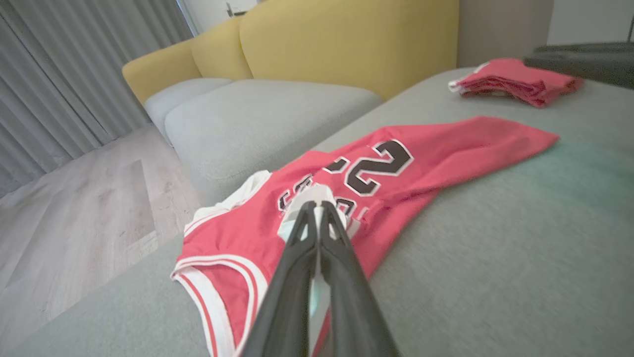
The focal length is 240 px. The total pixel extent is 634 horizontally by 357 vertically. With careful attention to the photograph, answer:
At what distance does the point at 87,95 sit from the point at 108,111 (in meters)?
0.236

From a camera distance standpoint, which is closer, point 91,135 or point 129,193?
point 129,193

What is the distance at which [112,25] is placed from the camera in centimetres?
244.9

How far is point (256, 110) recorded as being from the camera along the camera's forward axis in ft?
2.478

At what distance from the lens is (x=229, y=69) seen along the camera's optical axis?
5.557 ft

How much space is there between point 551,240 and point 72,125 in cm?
379.0

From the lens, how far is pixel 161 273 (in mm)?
296

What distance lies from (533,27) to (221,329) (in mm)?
1058

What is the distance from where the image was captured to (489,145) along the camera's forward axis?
281 mm

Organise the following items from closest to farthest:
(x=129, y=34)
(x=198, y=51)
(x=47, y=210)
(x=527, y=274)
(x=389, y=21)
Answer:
(x=527, y=274)
(x=389, y=21)
(x=47, y=210)
(x=198, y=51)
(x=129, y=34)

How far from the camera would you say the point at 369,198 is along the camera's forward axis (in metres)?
0.259

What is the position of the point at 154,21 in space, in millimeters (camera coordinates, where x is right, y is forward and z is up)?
(-1853, 2650, 1921)

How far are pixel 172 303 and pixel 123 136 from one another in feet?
11.190

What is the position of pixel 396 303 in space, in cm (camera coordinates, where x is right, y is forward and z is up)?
(6.1, 18.8, -8.9)

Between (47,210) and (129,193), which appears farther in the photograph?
(47,210)

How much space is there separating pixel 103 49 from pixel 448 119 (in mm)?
3563

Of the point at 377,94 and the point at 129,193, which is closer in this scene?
the point at 377,94

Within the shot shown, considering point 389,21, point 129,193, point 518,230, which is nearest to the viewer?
point 518,230

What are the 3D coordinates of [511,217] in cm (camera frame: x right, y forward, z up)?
(17.8, 21.8, -2.6)

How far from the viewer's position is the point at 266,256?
9.53 inches

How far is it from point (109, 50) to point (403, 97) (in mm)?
3417

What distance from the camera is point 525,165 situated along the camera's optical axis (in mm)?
260

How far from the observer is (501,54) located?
747 millimetres
